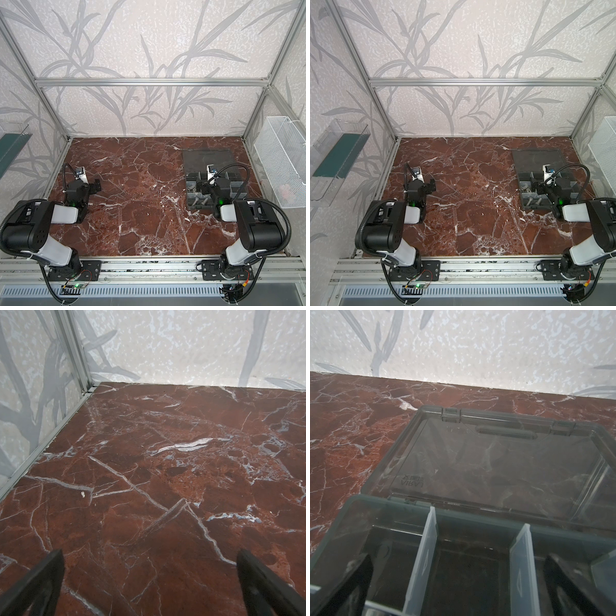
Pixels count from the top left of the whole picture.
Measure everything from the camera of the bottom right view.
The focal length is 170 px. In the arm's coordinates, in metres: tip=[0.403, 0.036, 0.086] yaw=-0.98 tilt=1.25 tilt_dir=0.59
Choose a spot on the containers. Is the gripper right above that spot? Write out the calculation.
Containers: at (466, 577)
Spot straight below the gripper: (456, 590)
Error right in the image ≈ 0.009 m
Error up in the image ≈ 0.010 m
Image right, in the arm's axes = (cos(yaw), sin(yaw)) = (cos(-0.98), sin(-0.98)) = (0.557, -0.830)
Image up, in the arm's axes = (-sin(yaw), cos(yaw)) = (0.830, 0.557)
Move = error right * image right + error up * image up = 0.009 * (0.557, -0.830) + 0.010 * (0.830, 0.557) = (0.013, -0.002) m
Goal = tip + move = (0.403, 0.036) + (0.013, -0.002) = (0.416, 0.034) m
Distance to move = sqrt(0.013^2 + (-0.002)^2) = 0.013 m
Lined up (within 0.02 m)? 0.013 < 0.02, so yes
